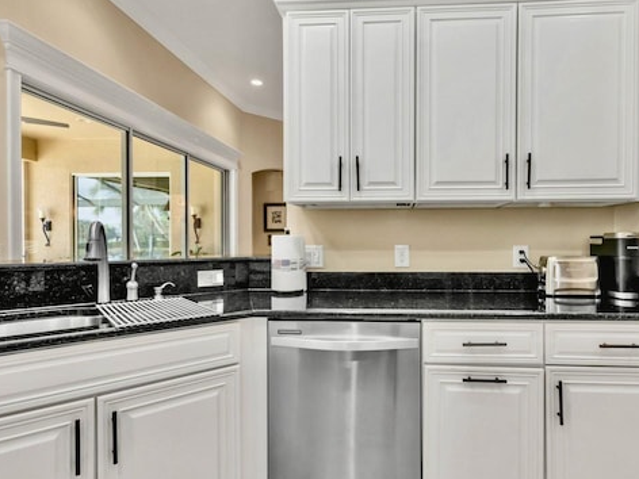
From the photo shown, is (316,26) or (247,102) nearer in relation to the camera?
(316,26)

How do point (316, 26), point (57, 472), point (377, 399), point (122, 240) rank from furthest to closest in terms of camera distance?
1. point (122, 240)
2. point (316, 26)
3. point (377, 399)
4. point (57, 472)

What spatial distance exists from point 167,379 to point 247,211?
1398mm

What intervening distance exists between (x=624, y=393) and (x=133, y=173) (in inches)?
119

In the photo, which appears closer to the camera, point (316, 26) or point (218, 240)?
point (316, 26)

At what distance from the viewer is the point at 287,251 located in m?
2.24

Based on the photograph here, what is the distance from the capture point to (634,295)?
195 cm

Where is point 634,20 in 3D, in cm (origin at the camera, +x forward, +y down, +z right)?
(194, -97, 140)

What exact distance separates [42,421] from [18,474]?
0.46 ft

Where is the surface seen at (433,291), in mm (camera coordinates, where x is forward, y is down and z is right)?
(2314, 271, 597)

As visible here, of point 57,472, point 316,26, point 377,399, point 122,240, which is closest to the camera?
point 57,472

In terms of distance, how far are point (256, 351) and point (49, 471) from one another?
763mm

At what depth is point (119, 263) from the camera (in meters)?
2.14

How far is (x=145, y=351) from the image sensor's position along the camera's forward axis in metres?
1.56

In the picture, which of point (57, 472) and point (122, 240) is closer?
point (57, 472)

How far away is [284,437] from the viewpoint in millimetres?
1843

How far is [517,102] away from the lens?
202 cm

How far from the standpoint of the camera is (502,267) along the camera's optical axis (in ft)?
7.56

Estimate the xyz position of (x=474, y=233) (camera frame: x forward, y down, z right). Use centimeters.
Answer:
(234, -3, 82)

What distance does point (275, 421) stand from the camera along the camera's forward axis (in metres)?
1.85

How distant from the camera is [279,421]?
72.8 inches

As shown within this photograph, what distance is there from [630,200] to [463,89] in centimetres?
91

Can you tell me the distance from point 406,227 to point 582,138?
0.92 metres
